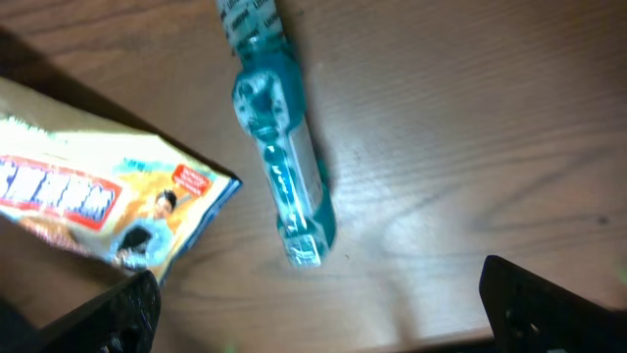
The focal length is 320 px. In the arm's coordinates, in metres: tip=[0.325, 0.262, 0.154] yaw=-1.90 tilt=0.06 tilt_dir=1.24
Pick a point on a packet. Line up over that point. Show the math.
Packet: pixel (105, 190)
Spot straight below the gripper: (324, 131)
Error right in the image ≈ -0.163 m
Error up in the image ≈ -0.039 m
Image right, in the arm's axes = (cos(yaw), sin(yaw)) = (cos(-1.90), sin(-1.90)) = (-0.323, -0.946)
Image up, in the arm's axes = (-sin(yaw), cos(yaw)) = (0.946, -0.323)
Move = error right × image right + error up × image up = -0.163 × (-0.323, -0.946) + (-0.039) × (0.946, -0.323) = (0.016, 0.167) m
New position = tip + move = (0.325, 0.262) + (0.016, 0.167) = (0.341, 0.429) m
Distance to move = √(0.016² + 0.167²) = 0.168 m
Already lined up (within 0.02 m)? 0.168 ≥ 0.02, so no
